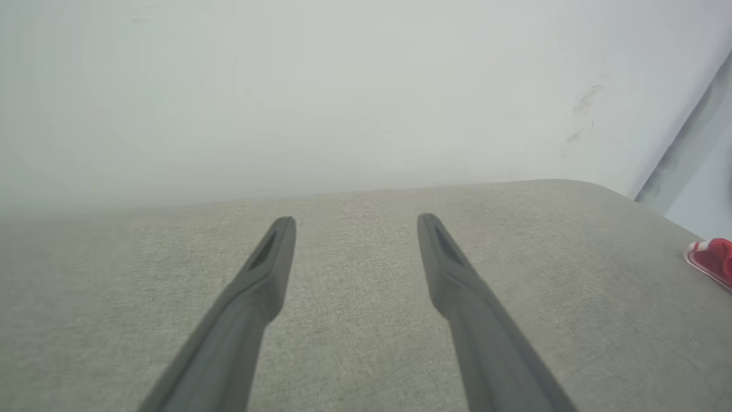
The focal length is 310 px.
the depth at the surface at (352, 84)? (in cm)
47.4 centimetres
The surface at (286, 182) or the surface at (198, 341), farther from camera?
The surface at (286, 182)
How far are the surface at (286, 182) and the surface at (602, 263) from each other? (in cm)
44.7 centimetres
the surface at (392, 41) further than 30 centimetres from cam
Yes
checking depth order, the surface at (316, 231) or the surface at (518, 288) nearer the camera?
The surface at (518, 288)
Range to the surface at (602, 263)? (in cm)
31.3 centimetres
